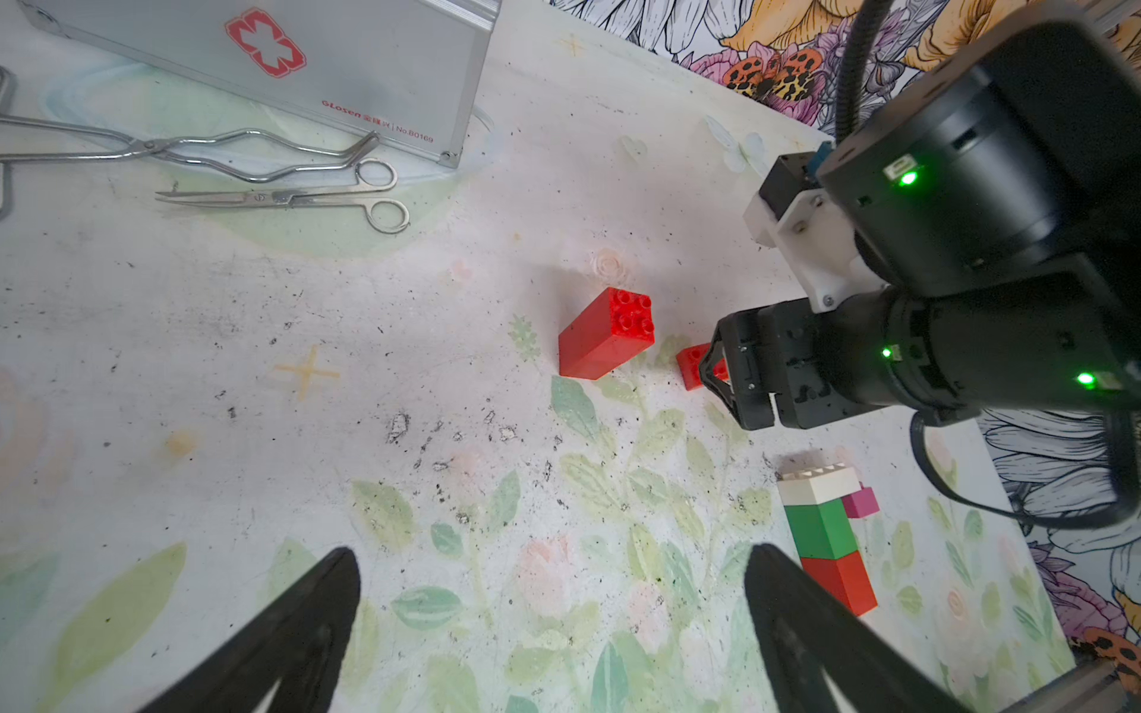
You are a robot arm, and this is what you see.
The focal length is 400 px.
Query: After mirroring the image left-to-right, is the dark green brick near (x=818, y=523) on the left or right side?
Result: left
Query: If y increases upward from the bottom of the image, is the y of the dark green brick near (x=818, y=523) minus the y of the red lego brick near (x=608, y=335) positive or negative?
Result: negative
Query: To slide the dark green brick near (x=818, y=523) toward the red lego brick near (x=608, y=335), which way should I push it, left or right, from the camera's view?
Result: left
Query: Suppose the image is mirrored top-to-bottom; is the red lego brick near (x=608, y=335) then positioned lower in it than the dark green brick near (x=818, y=523)?
Result: yes
